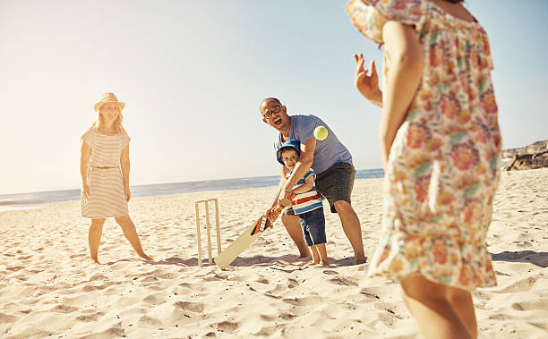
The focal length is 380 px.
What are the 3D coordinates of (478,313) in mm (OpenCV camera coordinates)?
(1258, 887, 2318)

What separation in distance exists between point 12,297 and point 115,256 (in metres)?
1.73

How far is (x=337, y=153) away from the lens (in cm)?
390

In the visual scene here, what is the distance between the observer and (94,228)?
14.9ft

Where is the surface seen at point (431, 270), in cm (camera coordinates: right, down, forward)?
(45, 29, 109)

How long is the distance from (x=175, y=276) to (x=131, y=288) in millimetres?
484

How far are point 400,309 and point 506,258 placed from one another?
4.98 feet

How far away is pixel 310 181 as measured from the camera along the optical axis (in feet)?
12.3

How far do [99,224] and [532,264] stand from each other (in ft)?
14.7

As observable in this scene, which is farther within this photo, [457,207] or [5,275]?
[5,275]

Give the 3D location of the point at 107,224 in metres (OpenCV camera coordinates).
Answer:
(-3.93, 1.28, 8.87)

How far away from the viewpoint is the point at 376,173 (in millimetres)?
57688

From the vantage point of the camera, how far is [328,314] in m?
2.46

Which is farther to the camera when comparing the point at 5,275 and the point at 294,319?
the point at 5,275

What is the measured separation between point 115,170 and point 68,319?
2.41m

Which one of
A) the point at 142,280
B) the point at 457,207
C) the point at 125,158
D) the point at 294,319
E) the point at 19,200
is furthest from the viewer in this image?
the point at 19,200

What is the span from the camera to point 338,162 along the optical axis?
152 inches

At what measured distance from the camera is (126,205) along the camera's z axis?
187 inches

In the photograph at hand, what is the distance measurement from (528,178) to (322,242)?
30.5 feet

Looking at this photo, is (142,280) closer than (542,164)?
Yes

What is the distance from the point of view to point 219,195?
18.7 metres

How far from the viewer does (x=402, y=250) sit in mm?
1101

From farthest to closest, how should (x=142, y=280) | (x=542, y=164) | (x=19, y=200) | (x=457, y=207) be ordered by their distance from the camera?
(x=19, y=200) > (x=542, y=164) > (x=142, y=280) > (x=457, y=207)
